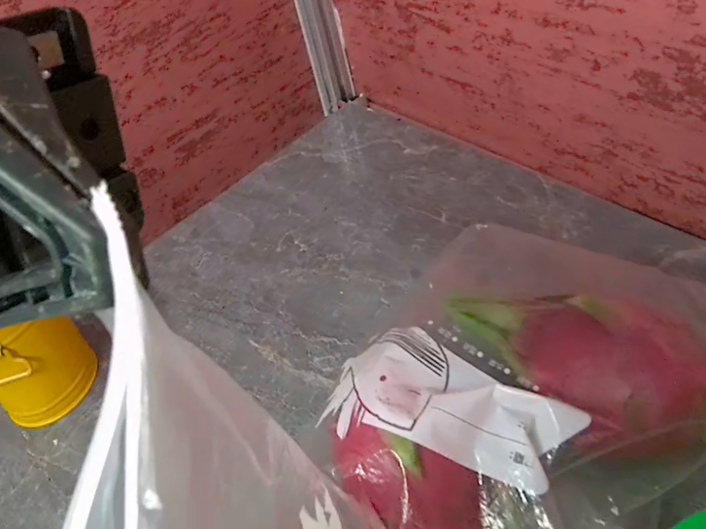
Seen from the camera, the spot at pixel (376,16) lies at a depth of 74.9 cm.
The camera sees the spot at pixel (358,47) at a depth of 80.8 cm.
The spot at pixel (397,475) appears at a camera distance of 37.9 cm.
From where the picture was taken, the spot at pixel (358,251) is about 63.9 cm away.
